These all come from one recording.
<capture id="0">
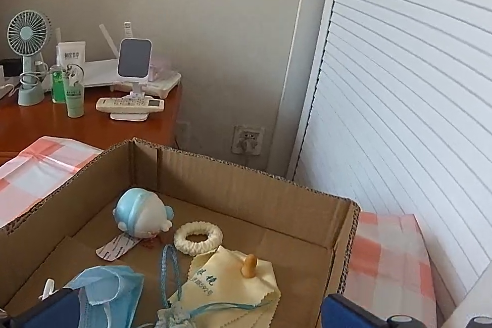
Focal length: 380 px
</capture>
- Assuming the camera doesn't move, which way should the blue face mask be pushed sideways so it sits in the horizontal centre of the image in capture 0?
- right
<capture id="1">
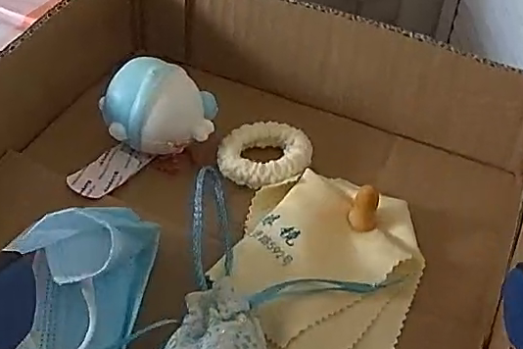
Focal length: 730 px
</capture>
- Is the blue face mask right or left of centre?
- left
